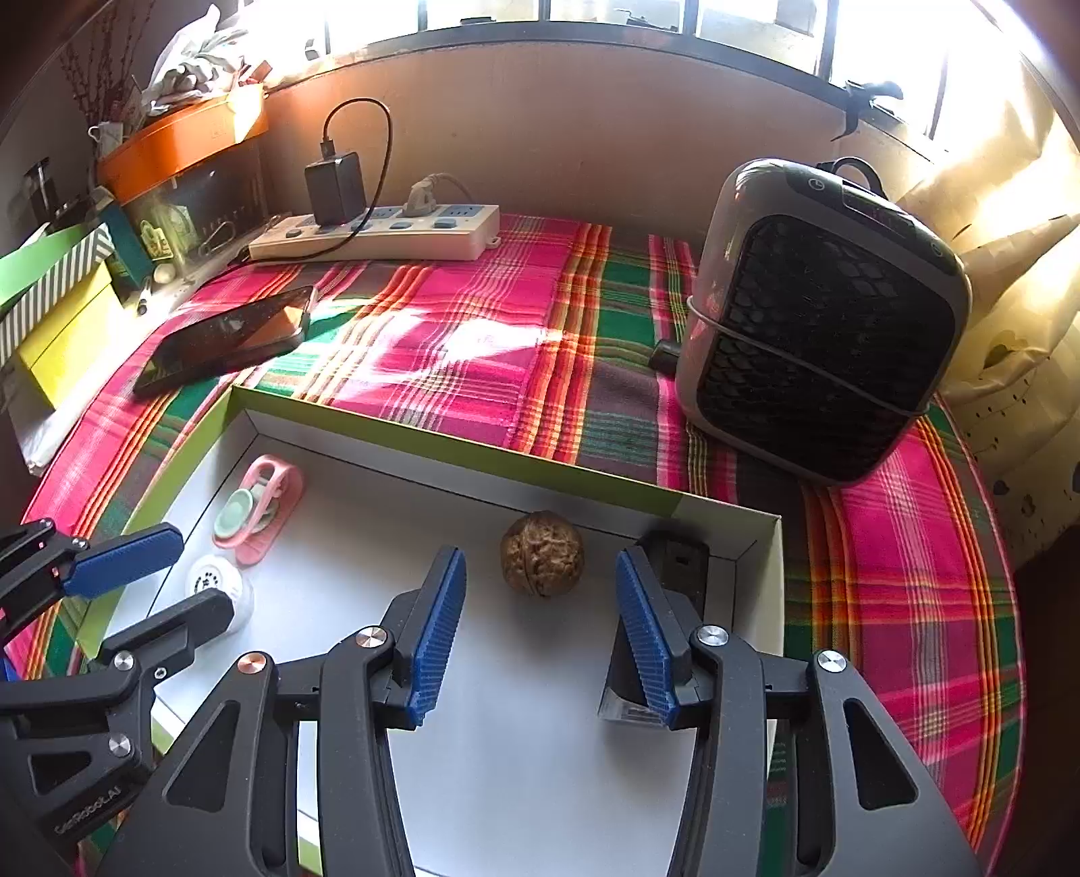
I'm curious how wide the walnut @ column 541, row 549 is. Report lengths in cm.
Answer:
Around 2.7 centimeters, I'd say.
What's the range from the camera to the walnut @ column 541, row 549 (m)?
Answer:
Roughly 0.128 meters.
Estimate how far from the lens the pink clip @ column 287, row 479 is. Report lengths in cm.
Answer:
Around 15.0 centimeters.
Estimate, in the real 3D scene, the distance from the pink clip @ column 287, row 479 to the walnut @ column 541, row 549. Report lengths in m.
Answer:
My estimate is 0.109 meters.
